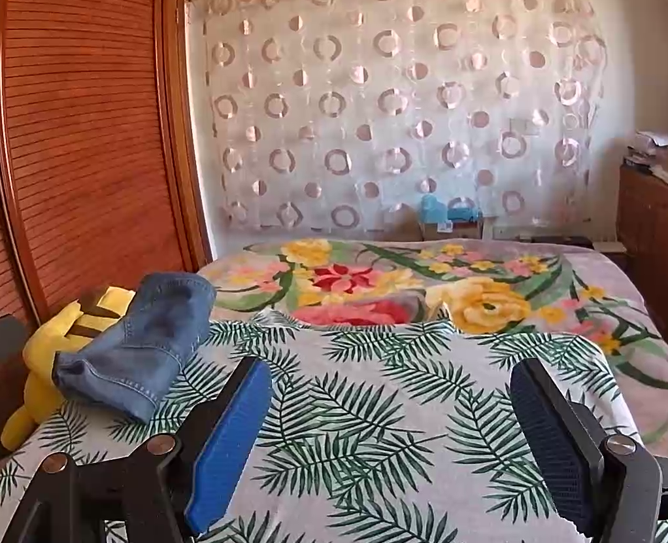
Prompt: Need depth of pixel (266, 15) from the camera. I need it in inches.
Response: 65.6

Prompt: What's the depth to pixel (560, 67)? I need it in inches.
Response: 57.1

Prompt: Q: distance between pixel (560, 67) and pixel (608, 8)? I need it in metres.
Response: 0.432

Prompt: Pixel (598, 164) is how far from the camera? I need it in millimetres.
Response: 1585

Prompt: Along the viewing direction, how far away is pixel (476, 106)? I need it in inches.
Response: 64.2

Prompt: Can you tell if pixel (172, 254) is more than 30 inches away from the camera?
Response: yes

